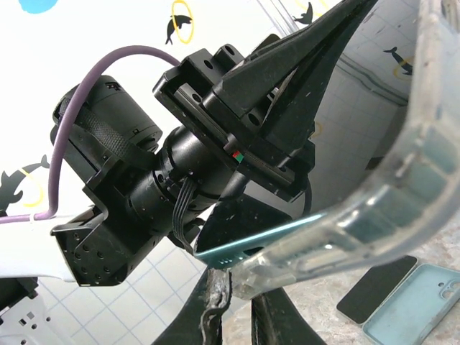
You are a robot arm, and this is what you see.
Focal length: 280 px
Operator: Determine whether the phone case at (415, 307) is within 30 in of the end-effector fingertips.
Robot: yes
